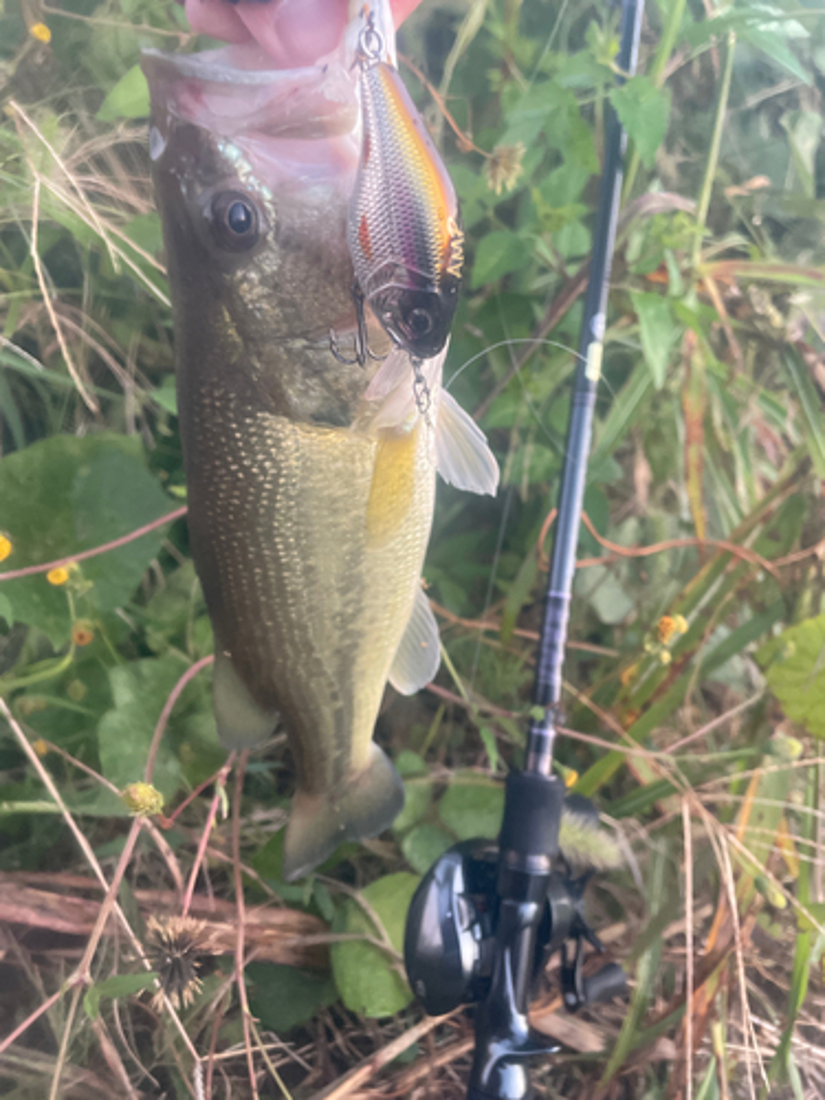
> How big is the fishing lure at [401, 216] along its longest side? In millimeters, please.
About 71 millimetres, I think.
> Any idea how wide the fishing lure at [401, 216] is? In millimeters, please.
That'd be about 22 millimetres.
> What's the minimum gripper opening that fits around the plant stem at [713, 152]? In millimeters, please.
My estimate is 3 millimetres.
